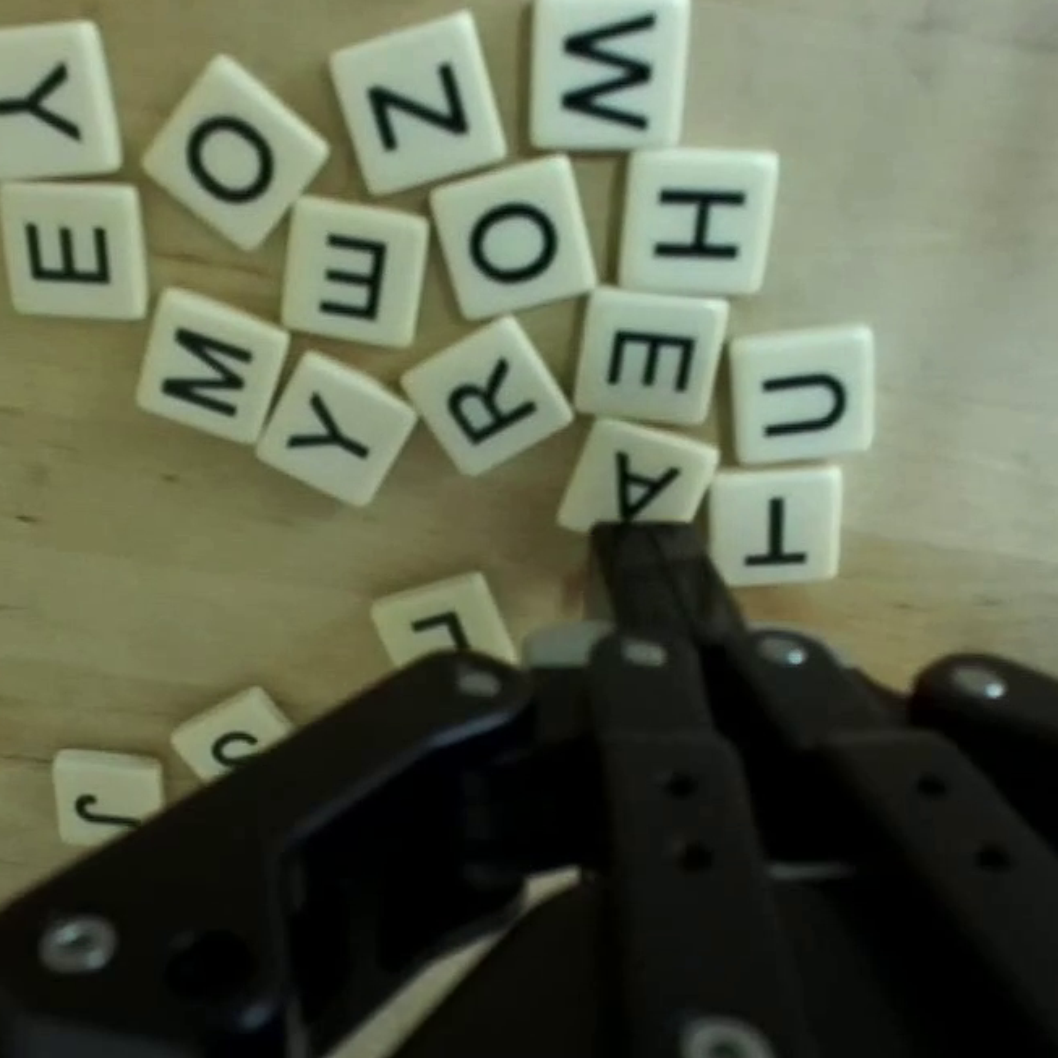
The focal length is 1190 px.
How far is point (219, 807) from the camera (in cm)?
10.1
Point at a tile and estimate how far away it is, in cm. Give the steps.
Position in the image: (237, 154)
Edge pixels: (176, 107), (294, 201)
Apparent span = √((294 - 176)² + (201 - 107)²) = 151 px
True span ≈ 1.9 cm
Depth = focal length × true span / apparent span = 1190 × 1.9 / 151 = 15.0 cm
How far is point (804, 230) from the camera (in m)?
0.159
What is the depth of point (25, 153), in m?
0.157
